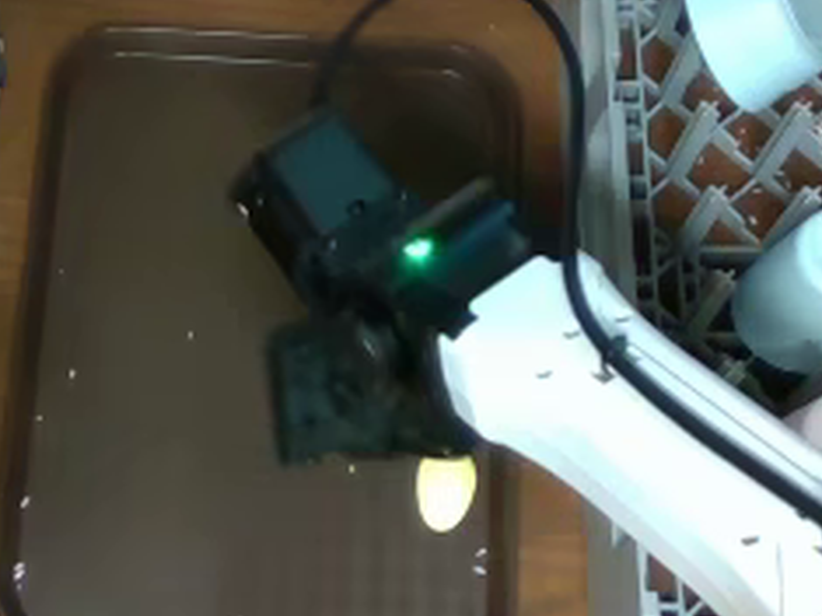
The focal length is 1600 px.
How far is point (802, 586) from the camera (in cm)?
46.2
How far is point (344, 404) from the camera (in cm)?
73.8
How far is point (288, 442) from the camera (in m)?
0.756
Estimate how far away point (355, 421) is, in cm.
74.5
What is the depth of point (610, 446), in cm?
51.9
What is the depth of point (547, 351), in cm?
54.5
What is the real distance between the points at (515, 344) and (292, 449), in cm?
21.9
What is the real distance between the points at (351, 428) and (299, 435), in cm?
2.5
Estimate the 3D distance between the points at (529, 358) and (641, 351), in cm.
3.7
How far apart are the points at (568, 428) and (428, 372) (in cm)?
7.1
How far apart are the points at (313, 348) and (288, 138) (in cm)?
13.8
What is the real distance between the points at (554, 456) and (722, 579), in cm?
8.3
